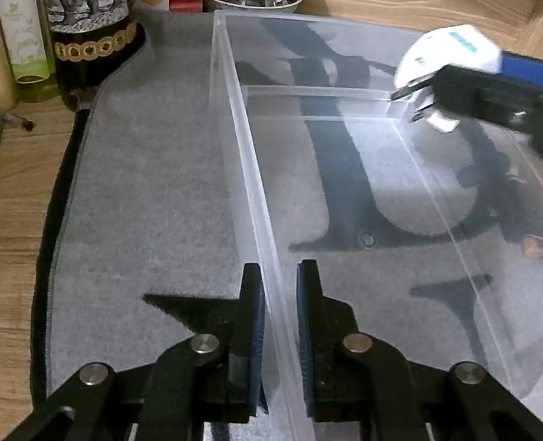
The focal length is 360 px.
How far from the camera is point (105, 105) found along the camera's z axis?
22.2 centimetres

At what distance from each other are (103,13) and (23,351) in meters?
0.21

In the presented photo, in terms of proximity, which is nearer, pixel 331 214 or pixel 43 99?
pixel 331 214

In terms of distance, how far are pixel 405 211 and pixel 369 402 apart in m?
0.18

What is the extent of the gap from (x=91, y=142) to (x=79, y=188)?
0.113ft

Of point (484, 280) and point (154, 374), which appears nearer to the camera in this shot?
point (154, 374)

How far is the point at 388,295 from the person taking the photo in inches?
7.47

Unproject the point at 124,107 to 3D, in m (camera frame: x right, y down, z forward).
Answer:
(-0.104, -0.077, 0.231)

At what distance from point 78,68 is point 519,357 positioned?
1.139ft

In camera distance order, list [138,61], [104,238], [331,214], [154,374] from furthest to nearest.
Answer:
1. [138,61]
2. [331,214]
3. [104,238]
4. [154,374]

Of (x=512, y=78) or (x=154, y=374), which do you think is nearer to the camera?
(x=154, y=374)

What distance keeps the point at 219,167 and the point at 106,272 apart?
3.73 inches

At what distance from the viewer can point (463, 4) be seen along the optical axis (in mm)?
403

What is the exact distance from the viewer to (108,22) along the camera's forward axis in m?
0.20

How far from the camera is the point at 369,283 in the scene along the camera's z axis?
193mm

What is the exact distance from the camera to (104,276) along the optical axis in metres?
0.17

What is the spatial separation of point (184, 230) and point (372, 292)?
0.11m

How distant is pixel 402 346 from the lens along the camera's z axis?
173 mm

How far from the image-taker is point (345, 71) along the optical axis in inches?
9.59

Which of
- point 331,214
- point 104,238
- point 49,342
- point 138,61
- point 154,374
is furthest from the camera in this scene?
point 138,61

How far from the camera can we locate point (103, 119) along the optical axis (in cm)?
22.0

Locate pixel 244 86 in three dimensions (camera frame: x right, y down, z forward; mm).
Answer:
(-19, -92, 237)

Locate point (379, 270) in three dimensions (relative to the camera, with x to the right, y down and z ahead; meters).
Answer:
(0.061, 0.029, 0.198)
